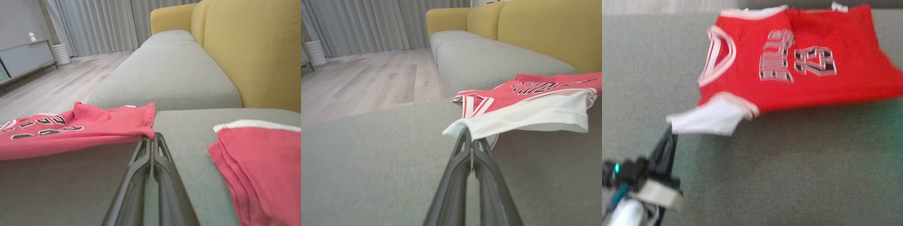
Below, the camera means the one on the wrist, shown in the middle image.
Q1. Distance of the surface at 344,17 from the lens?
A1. 9.8 feet

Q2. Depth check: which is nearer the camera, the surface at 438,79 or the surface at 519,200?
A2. the surface at 519,200

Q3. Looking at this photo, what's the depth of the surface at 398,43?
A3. 10.8 feet

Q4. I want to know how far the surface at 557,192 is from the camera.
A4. 0.5 feet

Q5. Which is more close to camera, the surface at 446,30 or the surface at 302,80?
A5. the surface at 302,80

